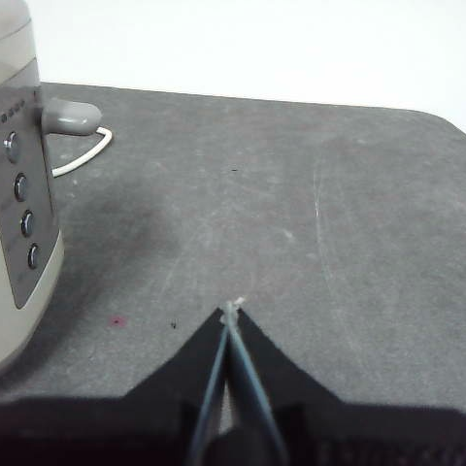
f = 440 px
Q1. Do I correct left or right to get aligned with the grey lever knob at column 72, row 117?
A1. I'm going with left.

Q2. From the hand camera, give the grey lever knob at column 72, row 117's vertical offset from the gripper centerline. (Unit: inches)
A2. About 1.7 inches up.

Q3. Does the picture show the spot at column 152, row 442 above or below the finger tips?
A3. The spot at column 152, row 442 appears below the finger tips in the picture.

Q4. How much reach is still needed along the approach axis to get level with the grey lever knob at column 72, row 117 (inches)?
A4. Around 5.2 inches forward.

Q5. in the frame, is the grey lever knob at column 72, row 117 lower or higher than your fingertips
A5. In the frame, the grey lever knob at column 72, row 117 appears higher than the fingertips.

